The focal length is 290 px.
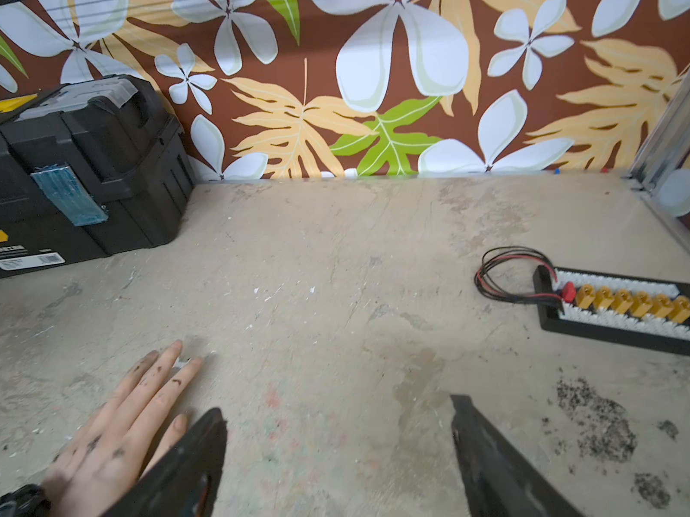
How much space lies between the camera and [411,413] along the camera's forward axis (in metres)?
0.250

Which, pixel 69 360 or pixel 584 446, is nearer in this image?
pixel 584 446

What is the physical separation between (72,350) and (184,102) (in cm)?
39.2

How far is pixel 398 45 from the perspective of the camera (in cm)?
40.5

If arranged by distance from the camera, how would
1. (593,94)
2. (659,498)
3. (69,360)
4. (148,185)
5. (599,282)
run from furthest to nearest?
(593,94)
(148,185)
(69,360)
(599,282)
(659,498)

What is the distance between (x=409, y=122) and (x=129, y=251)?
47.8 centimetres

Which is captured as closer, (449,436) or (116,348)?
(449,436)

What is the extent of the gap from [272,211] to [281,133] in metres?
0.142

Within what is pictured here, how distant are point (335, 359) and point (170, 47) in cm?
50.0

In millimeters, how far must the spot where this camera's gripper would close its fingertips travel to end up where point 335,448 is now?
172

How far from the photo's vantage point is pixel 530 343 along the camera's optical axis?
280 millimetres

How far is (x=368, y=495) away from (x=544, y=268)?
0.873ft

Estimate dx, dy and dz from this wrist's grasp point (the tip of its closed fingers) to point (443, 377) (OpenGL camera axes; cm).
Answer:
(9.1, -5.1, -17.2)

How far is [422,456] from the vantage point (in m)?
0.229

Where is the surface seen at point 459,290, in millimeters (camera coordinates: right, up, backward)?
(127, -33, -329)

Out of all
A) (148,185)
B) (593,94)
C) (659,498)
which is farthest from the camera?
(593,94)

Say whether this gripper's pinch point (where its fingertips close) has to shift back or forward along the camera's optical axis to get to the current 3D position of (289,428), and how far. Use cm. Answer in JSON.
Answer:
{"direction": "forward", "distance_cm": 15.6}

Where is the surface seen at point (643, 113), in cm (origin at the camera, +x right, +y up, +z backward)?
(42.6, 19.4, -42.3)

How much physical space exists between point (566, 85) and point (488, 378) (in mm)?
402

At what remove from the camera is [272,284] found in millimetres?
363

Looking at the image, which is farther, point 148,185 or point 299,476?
point 148,185

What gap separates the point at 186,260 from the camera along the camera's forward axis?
412 millimetres

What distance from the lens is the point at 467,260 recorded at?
357 mm

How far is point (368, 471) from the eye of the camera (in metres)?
0.226

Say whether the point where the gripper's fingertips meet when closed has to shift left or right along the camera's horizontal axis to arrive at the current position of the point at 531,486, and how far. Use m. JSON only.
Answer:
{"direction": "right", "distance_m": 0.042}

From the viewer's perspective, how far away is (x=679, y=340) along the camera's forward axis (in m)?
0.252

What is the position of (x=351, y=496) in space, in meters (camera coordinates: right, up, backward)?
(0.004, -0.166, -0.217)
